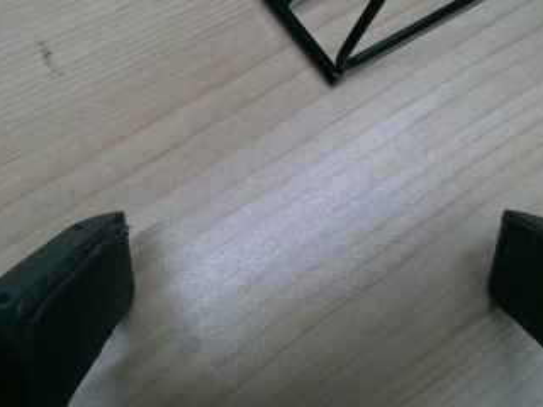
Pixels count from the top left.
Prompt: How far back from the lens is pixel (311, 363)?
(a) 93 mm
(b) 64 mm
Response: (a) 93 mm

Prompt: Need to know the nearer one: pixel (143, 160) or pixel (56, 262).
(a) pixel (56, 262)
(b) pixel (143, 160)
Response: (a) pixel (56, 262)

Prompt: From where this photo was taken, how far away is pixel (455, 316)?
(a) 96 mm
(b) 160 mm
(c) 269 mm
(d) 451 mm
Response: (a) 96 mm

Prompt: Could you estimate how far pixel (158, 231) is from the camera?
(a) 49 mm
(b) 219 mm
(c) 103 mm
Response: (c) 103 mm

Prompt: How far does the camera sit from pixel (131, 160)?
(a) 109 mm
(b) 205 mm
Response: (a) 109 mm

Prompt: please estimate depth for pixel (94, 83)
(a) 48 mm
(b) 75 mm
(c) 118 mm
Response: (c) 118 mm

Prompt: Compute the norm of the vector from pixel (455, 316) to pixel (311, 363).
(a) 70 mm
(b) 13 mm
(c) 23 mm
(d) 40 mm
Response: (d) 40 mm

